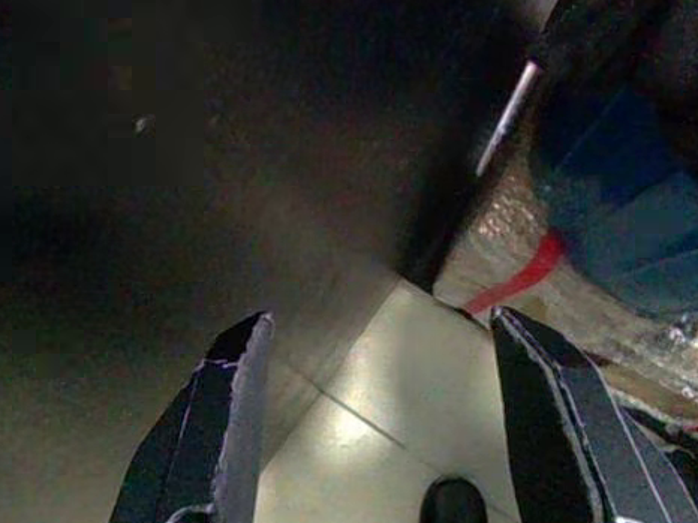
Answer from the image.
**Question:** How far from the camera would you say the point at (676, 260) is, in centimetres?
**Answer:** About 35.4cm.

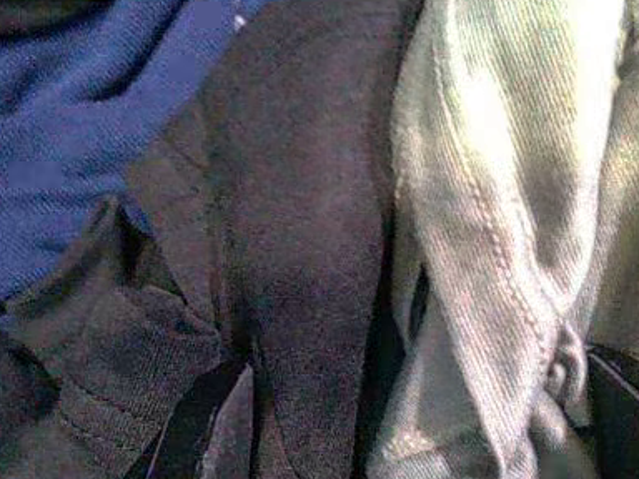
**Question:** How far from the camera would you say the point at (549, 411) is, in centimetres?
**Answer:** About 9.4cm.

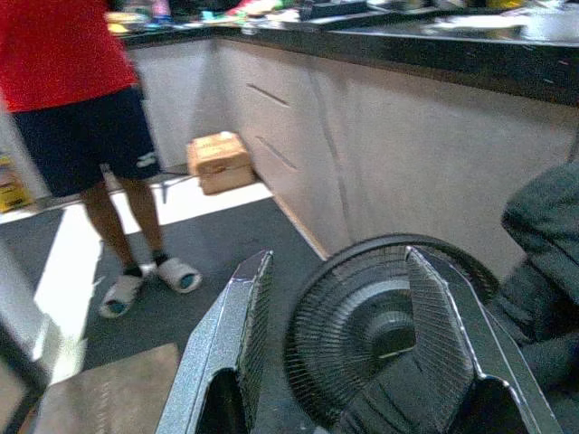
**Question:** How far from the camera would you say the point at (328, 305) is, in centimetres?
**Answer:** About 53.5cm.

